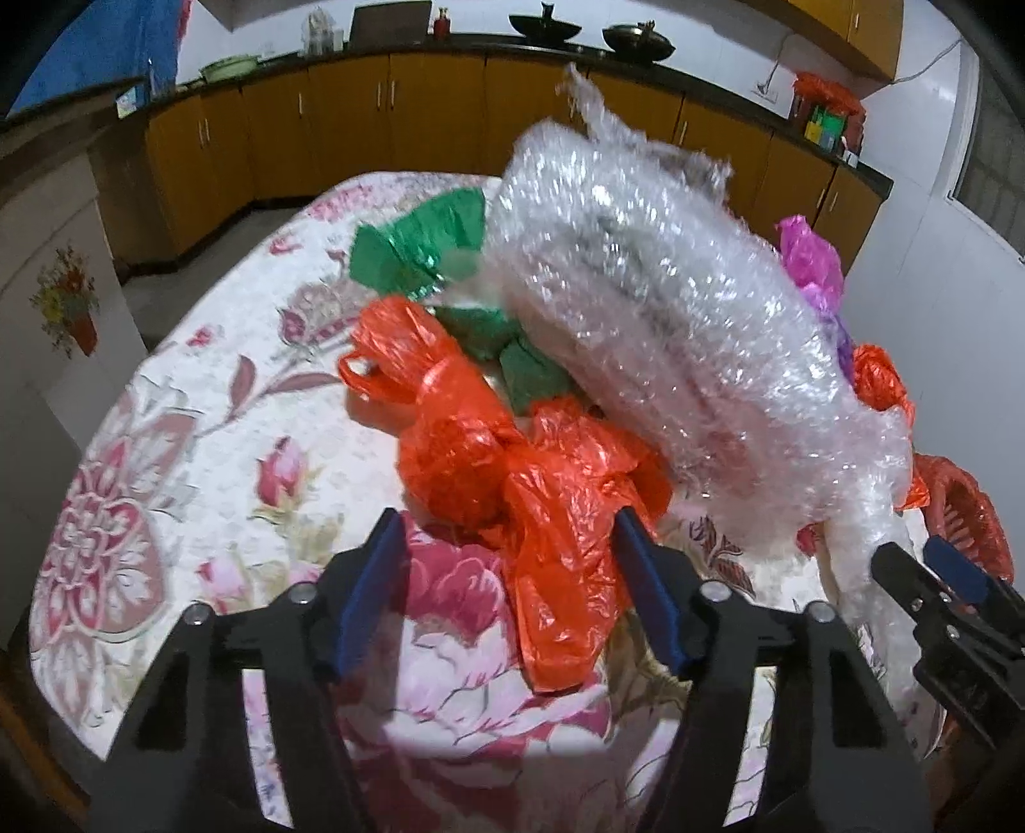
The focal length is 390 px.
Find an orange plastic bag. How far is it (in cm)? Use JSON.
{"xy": [542, 496], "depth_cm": 11.0}
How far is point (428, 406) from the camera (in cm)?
12.9
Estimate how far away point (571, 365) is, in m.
0.144
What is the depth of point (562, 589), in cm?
9.7
